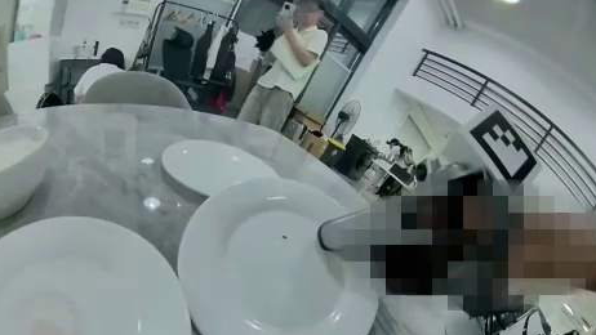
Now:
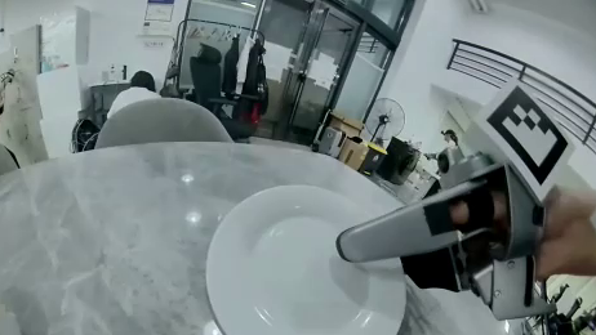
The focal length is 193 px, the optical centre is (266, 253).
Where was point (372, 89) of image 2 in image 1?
[337, 87]
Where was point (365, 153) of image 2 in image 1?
[325, 148]
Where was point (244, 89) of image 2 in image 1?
[212, 75]
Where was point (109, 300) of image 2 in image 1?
[101, 167]
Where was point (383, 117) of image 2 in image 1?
[345, 115]
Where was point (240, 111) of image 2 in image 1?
[206, 96]
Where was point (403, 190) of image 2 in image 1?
[360, 185]
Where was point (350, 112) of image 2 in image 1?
[314, 107]
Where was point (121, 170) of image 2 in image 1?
[106, 117]
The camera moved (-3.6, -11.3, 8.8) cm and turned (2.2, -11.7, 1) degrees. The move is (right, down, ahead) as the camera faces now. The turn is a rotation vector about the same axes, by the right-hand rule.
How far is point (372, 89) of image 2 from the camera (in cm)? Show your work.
In image 1: (337, 87)
Lens distortion: too large to triangulate
Depth ≈ 269.9 cm
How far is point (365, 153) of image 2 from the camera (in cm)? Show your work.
In image 1: (325, 148)
Lens distortion: too large to triangulate
Depth ≈ 273.8 cm
